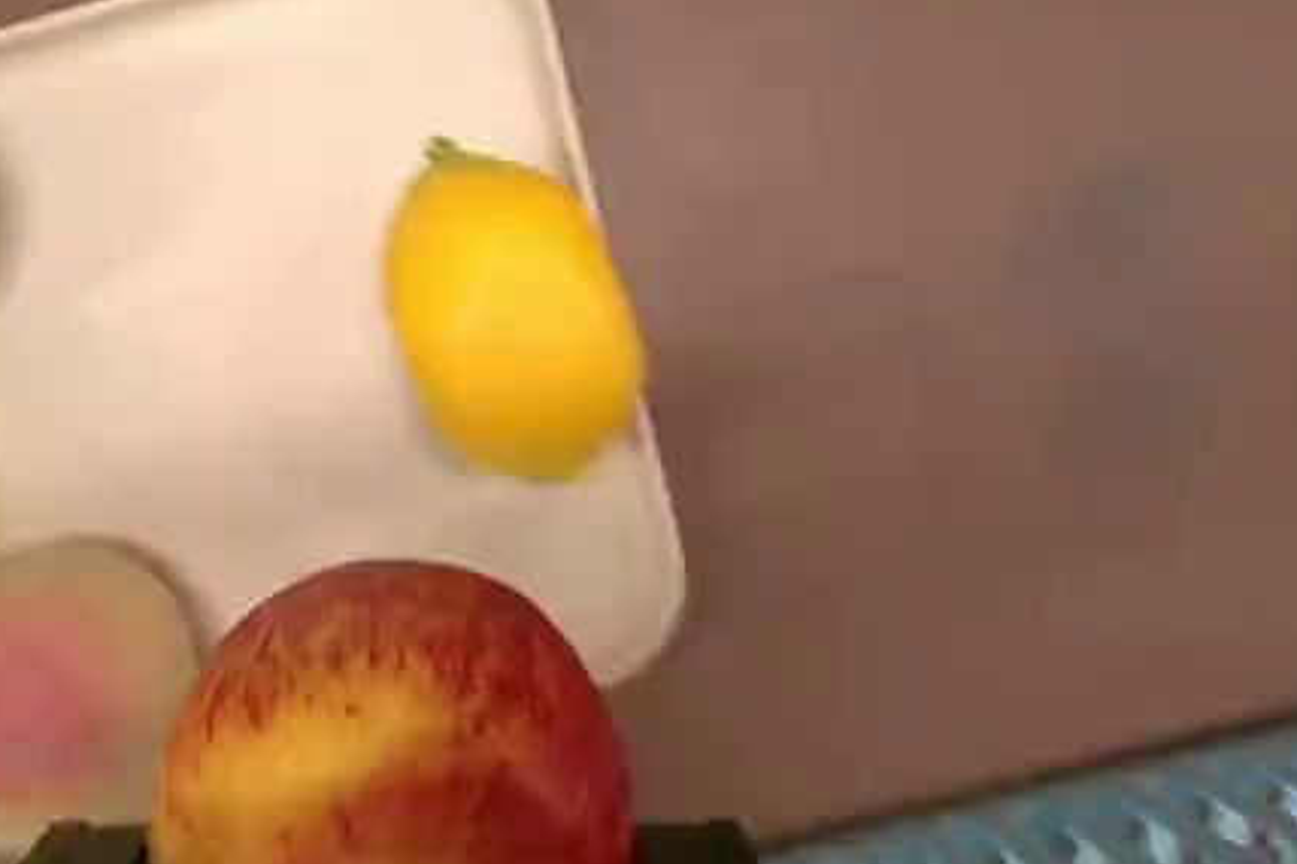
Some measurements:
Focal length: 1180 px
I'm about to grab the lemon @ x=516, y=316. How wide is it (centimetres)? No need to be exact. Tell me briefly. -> 6 cm or so.
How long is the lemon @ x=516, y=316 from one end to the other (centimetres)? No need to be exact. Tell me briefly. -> It's about 9 cm long.
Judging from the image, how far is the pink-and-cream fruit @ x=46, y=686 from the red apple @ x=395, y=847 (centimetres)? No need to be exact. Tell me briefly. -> About 19 cm.
